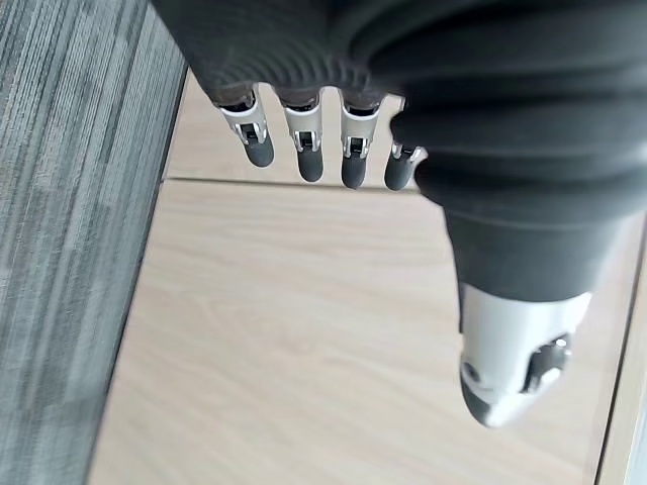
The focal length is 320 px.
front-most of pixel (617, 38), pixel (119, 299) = pixel (617, 38)
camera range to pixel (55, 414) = 605mm
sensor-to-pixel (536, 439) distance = 304mm
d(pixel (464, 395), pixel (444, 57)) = 88mm
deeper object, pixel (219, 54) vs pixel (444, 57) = pixel (219, 54)
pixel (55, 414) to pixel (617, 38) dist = 864mm
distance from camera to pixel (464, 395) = 94mm
